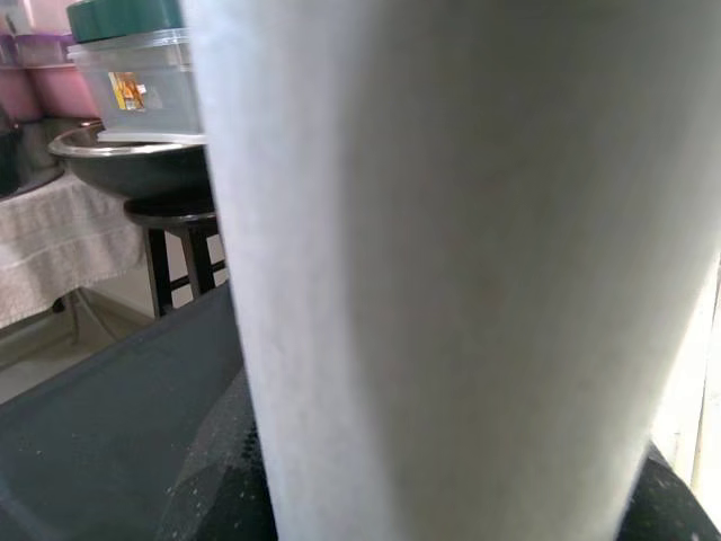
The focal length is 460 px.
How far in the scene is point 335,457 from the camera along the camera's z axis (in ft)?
0.202

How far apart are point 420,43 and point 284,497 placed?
0.062 metres

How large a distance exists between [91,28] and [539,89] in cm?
70.5

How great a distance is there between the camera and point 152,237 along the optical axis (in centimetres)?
80.3

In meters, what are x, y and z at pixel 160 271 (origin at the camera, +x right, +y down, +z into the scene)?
(-0.368, 0.011, 0.837)

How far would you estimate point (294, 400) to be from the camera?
61 millimetres

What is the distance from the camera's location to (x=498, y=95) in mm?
44

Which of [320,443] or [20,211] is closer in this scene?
[320,443]

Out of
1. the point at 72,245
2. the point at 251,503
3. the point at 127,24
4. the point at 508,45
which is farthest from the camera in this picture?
the point at 72,245

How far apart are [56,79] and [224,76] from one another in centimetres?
80.9

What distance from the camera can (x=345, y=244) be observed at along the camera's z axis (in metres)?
0.052

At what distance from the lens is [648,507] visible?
0.066 meters

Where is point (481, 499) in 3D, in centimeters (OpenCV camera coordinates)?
(1.6, 3.1, 6.1)

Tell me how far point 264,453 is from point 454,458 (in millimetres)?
28

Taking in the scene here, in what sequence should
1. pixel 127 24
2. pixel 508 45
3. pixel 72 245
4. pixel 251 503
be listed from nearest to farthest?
pixel 508 45, pixel 251 503, pixel 127 24, pixel 72 245

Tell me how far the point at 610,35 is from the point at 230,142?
0.041m

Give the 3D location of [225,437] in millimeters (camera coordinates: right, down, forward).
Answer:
(-20, 26, 68)

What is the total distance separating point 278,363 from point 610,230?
4.3 cm

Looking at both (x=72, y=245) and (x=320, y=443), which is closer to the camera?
(x=320, y=443)

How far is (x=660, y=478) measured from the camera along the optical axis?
0.068 m

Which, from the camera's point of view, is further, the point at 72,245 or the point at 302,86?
the point at 72,245

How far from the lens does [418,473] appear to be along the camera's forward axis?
0.060m

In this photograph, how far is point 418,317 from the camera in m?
0.052
